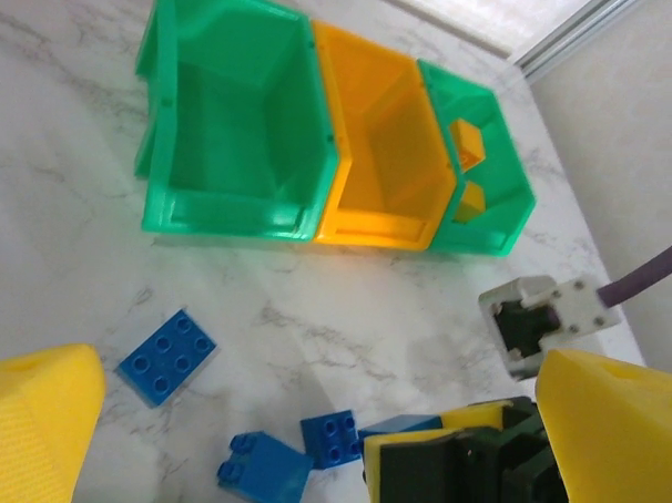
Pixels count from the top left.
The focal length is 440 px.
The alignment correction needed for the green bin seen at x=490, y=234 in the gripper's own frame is 16.5 cm to the right and 13.6 cm down.
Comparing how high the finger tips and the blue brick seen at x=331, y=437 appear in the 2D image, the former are higher.
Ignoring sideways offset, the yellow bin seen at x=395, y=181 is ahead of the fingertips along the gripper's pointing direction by 32.0 cm.
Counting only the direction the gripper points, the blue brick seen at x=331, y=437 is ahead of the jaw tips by 10.9 cm.
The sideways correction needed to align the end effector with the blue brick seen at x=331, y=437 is 0.7 cm to the right.
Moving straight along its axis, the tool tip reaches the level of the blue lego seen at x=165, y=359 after 10.8 cm.
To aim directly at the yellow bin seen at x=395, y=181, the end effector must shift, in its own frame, down.
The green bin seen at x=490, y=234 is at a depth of 42.5 cm.
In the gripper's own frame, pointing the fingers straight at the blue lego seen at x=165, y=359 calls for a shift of 8.8 cm to the left and 10.9 cm down.
